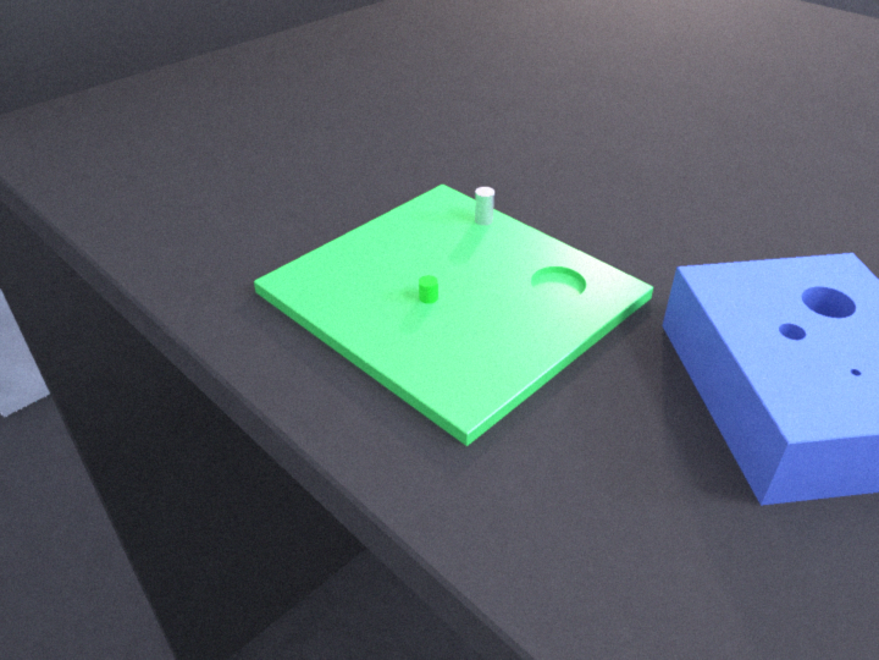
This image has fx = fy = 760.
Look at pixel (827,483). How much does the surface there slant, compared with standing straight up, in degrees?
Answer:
0
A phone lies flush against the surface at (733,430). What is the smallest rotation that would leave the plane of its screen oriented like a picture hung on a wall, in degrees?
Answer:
0
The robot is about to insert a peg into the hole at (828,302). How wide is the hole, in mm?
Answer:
24
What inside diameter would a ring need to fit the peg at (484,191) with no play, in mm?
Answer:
11
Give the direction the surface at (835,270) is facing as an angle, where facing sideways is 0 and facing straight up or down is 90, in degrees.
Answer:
90
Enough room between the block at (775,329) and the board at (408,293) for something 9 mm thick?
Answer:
yes
